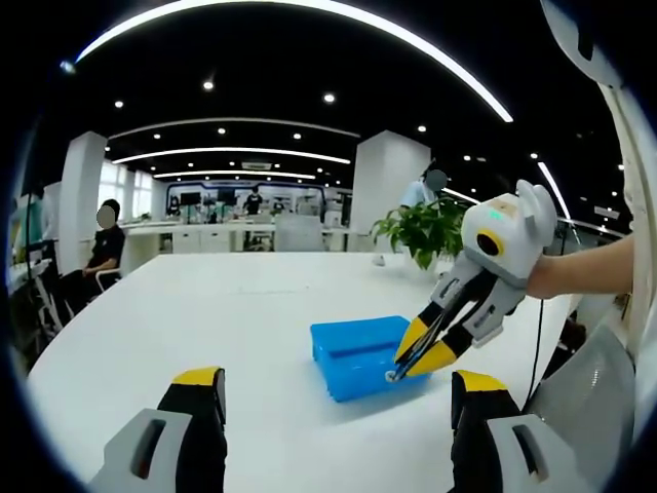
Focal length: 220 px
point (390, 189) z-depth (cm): 315.6
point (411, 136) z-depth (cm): 320.8
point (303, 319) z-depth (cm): 44.5
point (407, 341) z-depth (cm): 19.2
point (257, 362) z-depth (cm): 28.9
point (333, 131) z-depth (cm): 346.6
